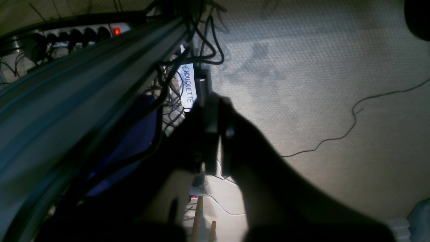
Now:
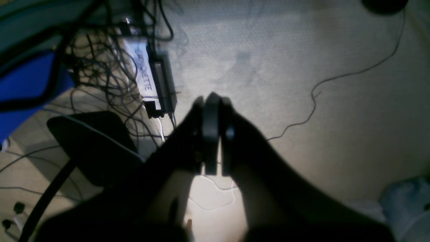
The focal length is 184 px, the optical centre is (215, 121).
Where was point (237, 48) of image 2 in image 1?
[278, 64]
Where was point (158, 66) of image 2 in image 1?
[201, 81]
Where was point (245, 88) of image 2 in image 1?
[282, 102]
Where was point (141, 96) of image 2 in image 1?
[183, 107]
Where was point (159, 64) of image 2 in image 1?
[203, 79]
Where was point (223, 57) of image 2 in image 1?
[263, 73]
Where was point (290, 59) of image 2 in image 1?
[332, 75]
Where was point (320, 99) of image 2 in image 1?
[361, 116]
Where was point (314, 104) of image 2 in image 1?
[354, 120]
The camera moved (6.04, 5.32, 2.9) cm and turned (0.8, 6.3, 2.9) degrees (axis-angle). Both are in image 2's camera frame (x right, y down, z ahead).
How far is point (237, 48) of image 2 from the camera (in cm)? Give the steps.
Match in image 1: (278, 64)
Lens distortion: small
Corrected for the turn = (278, 64) rotated by (-0.8, -6.3, -2.9) degrees = (253, 66)
Parallax in y = 66 - 48 = 18 px
Pixels from centre = 66 - 121 = -55 px
Depth = (focal length * move down - pixels from centre * move ahead) / parallax = (184 * 5.32 - (-55) * 2.9) / 18 = (978.88 - (-159.5)) / 18 = 1138.38 / 18 = 63.2 cm
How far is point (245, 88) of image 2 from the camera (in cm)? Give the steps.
Match in image 1: (282, 102)
Lens distortion: small
Corrected for the turn = (282, 102) rotated by (-0.8, -6.3, -2.9) degrees = (259, 102)
Parallax in x = 259 - 245 = 14 px
Pixels from centre = 259 - 215 = 44 px
Depth = (focal length * move right - pixels from centre * move ahead) / parallax = (184 * 6.04 - 44 * 2.9) / 14 = (1111.36 - 127.6) / 14 = 983.76 / 14 = 70.3 cm
